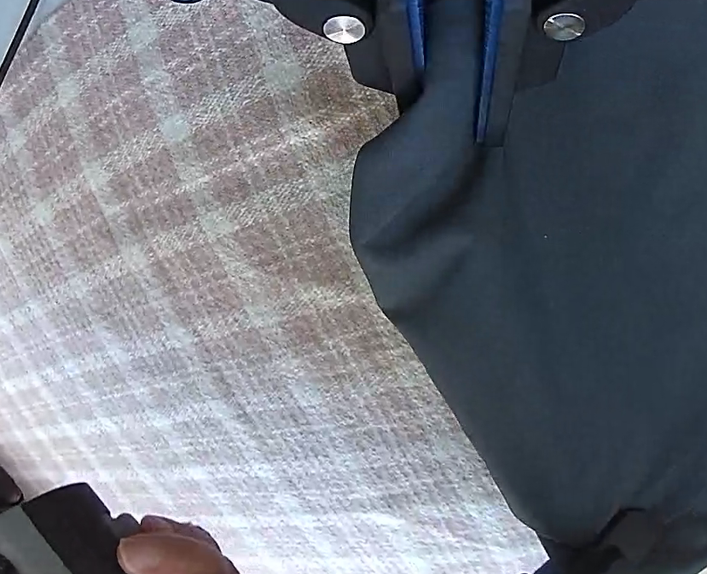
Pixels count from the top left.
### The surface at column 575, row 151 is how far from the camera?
The estimated depth of the surface at column 575, row 151 from the camera is 133 mm.

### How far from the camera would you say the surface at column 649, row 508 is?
Judging by eye, the surface at column 649, row 508 is 176 mm from the camera.

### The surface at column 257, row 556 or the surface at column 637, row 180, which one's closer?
Of the two, the surface at column 637, row 180 and the surface at column 257, row 556, the one nearest the camera is the surface at column 637, row 180.

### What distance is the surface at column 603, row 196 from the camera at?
The camera sees the surface at column 603, row 196 at a depth of 137 mm.

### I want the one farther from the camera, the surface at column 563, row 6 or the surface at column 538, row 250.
Ranking the surface at column 563, row 6 and the surface at column 538, row 250 by depth, the farther comes out as the surface at column 538, row 250.

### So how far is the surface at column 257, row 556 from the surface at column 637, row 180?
Taking depth into account, the surface at column 257, row 556 and the surface at column 637, row 180 are 335 mm apart.

